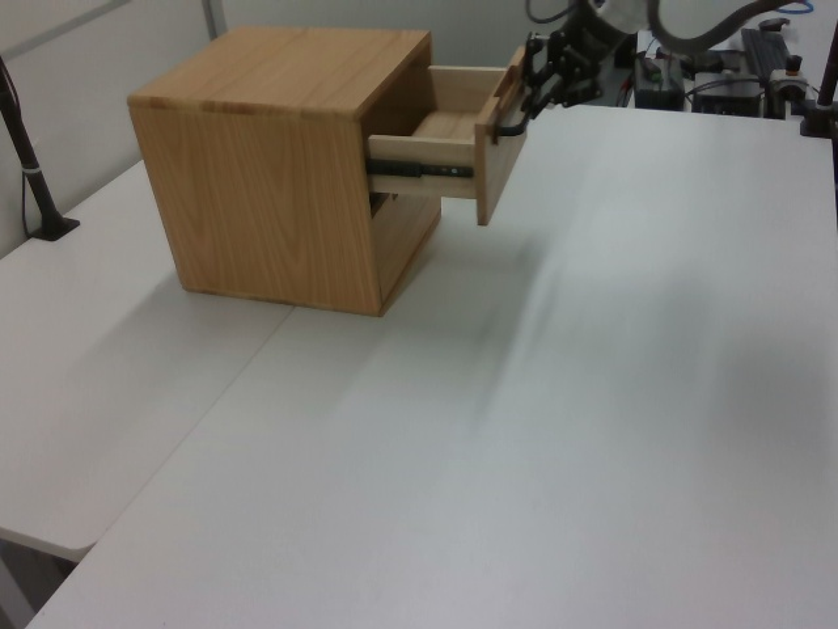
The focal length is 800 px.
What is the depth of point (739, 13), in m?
0.861
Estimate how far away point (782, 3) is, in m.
0.842
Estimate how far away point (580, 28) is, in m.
1.037
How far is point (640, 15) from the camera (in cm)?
100.2
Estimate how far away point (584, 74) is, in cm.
109.7
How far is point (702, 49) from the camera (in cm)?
89.9
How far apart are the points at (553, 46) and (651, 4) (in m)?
0.192
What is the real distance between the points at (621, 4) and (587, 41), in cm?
6.5
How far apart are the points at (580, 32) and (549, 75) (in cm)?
8.1
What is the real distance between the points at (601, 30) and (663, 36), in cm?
13.5
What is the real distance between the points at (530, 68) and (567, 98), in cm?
6.8
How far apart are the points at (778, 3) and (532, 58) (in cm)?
33.9
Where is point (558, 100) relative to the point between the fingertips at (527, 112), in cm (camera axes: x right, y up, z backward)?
4.1, 0.9, 3.1
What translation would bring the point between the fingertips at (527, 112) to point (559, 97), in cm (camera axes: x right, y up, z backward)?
4.2, 1.2, 3.4
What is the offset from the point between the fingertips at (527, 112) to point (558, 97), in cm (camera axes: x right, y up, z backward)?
3.9, 1.0, 3.9
